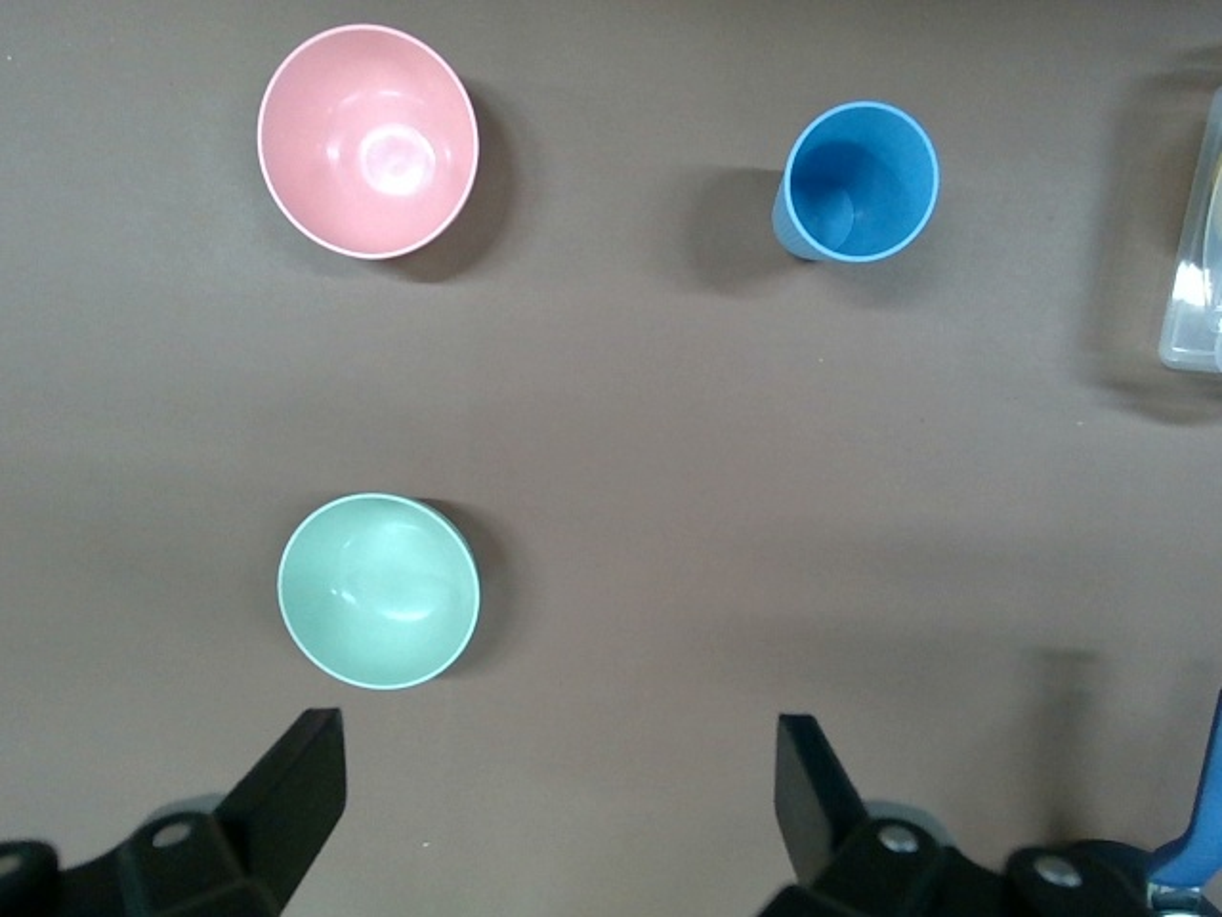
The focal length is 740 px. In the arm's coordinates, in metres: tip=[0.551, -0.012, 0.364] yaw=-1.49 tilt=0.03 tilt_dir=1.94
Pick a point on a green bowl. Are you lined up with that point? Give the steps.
Green bowl: at (379, 577)
Where the gripper would land: (609, 481)
Error right in the image ≈ -0.168 m
Error up in the image ≈ -0.068 m
Image right, in the arm's axes = (cos(yaw), sin(yaw)) = (cos(-1.49), sin(-1.49)) = (0.081, -0.997)
Image up, in the arm's axes = (-sin(yaw), cos(yaw)) = (0.997, 0.081)
Move = error right × image right + error up × image up = -0.168 × (0.081, -0.997) + (-0.068) × (0.997, 0.081) = (-0.081, 0.162) m
Target = tip + move = (0.551, -0.012) + (-0.081, 0.162) = (0.470, 0.150) m
Distance to move = √((-0.081)² + 0.162²) = 0.181 m
Lined up (within 0.02 m)? 0.181 ≥ 0.02, so no
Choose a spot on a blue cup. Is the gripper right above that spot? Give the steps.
Blue cup: at (860, 186)
Where the gripper would land: (609, 481)
Error right in the image ≈ 0.164 m
Error up in the image ≈ 0.194 m
Image right, in the arm's axes = (cos(yaw), sin(yaw)) = (cos(-1.49), sin(-1.49)) = (0.081, -0.997)
Image up, in the arm's axes = (-sin(yaw), cos(yaw)) = (0.997, 0.081)
Move = error right × image right + error up × image up = 0.164 × (0.081, -0.997) + 0.194 × (0.997, 0.081) = (0.207, -0.148) m
Target = tip + move = (0.551, -0.012) + (0.207, -0.148) = (0.758, -0.160) m
Distance to move = √(0.207² + (-0.148)²) = 0.254 m
Lined up (within 0.02 m)? 0.254 ≥ 0.02, so no
